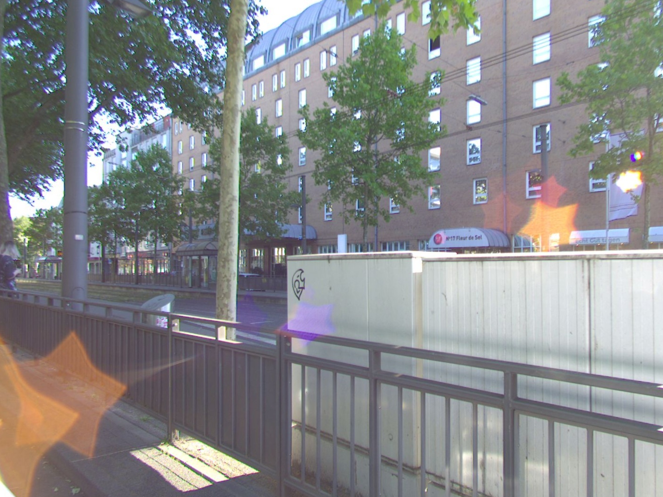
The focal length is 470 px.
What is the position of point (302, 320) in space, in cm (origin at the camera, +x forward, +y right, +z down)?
(1510, -92, 223)

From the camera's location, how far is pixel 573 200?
2691cm

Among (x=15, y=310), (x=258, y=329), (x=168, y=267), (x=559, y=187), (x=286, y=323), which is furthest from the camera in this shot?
(x=168, y=267)

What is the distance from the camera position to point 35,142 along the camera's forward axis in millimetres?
20833

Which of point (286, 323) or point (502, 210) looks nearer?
point (286, 323)

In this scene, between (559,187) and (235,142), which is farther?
(559,187)

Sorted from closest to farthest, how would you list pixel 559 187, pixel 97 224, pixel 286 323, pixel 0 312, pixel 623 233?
pixel 0 312 < pixel 286 323 < pixel 623 233 < pixel 559 187 < pixel 97 224

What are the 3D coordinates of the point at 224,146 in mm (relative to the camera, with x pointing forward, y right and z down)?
(4330, -949, -884)

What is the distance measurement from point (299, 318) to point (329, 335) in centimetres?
422

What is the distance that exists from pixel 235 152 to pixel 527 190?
28.4 m

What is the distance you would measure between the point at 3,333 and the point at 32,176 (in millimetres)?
36739

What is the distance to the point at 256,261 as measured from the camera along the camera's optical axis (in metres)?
52.2

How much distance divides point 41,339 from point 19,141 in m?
19.7

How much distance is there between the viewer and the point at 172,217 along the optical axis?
43.7m

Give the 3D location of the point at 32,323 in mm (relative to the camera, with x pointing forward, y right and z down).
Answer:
(6859, -4101, 1007)

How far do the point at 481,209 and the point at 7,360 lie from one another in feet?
94.2

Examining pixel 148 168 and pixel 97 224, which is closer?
pixel 148 168

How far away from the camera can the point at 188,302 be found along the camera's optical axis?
25309 millimetres

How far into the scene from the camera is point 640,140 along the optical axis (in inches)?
485

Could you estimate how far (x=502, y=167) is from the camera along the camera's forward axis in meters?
30.5

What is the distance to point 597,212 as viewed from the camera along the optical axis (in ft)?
84.8

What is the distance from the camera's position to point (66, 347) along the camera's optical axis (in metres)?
5.94

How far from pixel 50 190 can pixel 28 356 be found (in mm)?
36834
